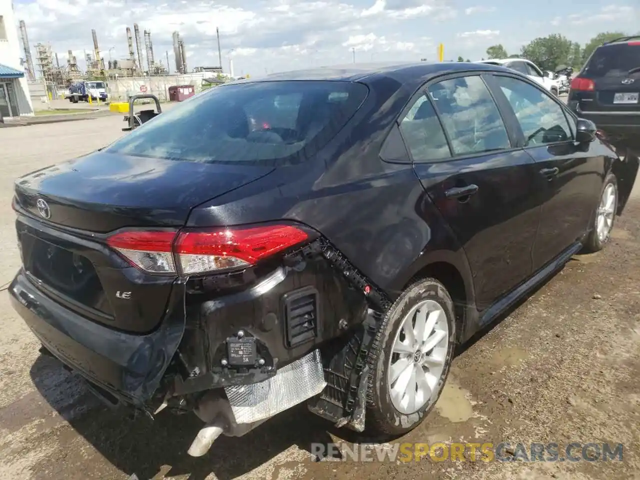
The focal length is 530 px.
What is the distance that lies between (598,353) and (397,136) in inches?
77.9

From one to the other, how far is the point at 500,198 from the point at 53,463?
2.67 metres

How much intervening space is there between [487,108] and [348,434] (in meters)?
2.04

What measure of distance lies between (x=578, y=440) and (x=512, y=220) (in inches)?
48.4

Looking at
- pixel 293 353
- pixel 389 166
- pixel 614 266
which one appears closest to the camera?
pixel 293 353

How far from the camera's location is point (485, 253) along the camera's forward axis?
9.58 feet

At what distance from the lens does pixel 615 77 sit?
897cm

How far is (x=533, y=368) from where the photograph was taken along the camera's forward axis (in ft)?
10.3

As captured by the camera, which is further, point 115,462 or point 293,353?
point 115,462

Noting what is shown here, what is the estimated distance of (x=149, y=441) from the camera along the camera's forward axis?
8.60 feet

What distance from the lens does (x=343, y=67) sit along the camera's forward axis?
10.4 ft

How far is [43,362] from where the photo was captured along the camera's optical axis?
11.2 ft

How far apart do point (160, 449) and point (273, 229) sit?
1.37m

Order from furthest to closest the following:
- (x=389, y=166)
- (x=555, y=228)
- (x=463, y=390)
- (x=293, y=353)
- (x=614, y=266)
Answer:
(x=614, y=266) > (x=555, y=228) > (x=463, y=390) > (x=389, y=166) > (x=293, y=353)

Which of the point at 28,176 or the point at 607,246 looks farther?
the point at 607,246

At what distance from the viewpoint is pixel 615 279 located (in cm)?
441

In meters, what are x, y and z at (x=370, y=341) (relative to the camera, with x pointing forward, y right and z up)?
(2.24, 0.22, -0.43)

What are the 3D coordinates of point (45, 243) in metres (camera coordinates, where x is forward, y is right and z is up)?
(2.38, -1.24, -0.02)

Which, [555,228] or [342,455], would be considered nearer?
[342,455]

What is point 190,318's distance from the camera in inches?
74.5

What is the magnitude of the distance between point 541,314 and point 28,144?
684 inches

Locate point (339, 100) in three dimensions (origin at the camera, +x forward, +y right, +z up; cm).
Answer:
(253, 9, 67)

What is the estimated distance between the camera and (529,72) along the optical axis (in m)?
15.8
